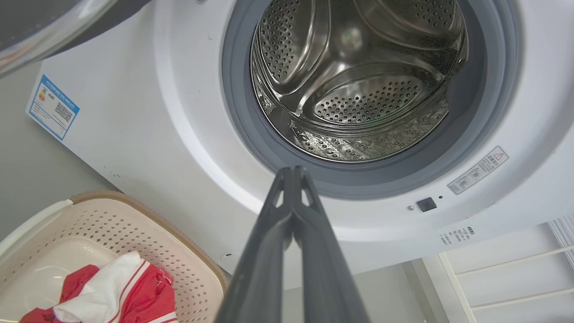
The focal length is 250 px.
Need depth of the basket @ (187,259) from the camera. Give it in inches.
17.2

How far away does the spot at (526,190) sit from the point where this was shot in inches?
12.0

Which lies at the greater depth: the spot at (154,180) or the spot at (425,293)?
spot at (425,293)

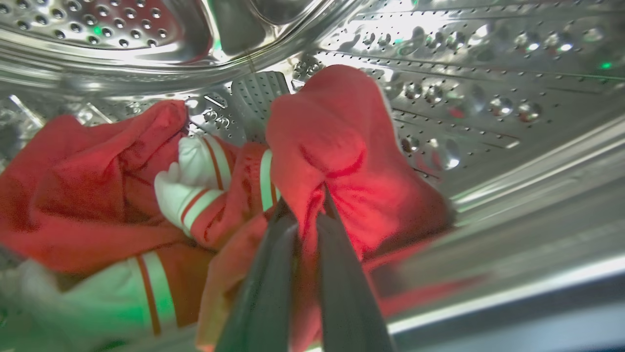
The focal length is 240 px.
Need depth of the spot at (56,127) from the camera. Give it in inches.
6.8

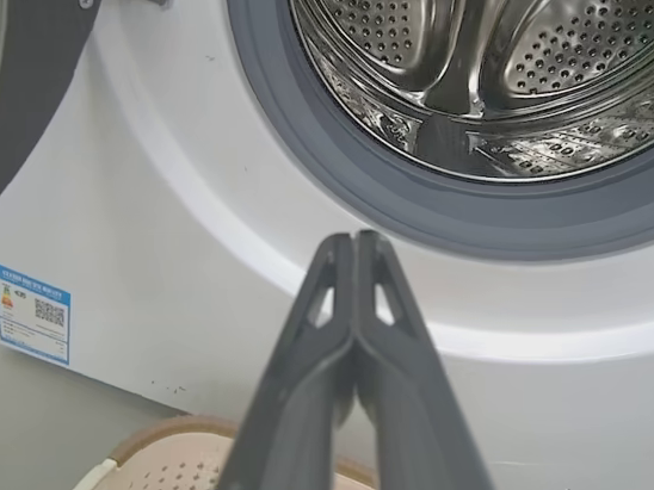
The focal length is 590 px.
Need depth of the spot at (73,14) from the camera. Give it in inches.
11.3

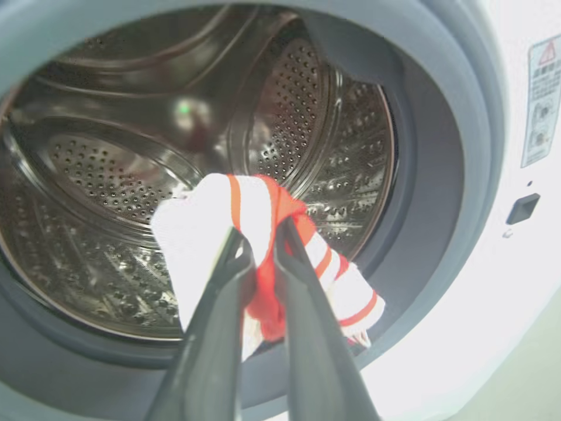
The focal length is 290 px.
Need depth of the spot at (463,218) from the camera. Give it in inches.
8.2

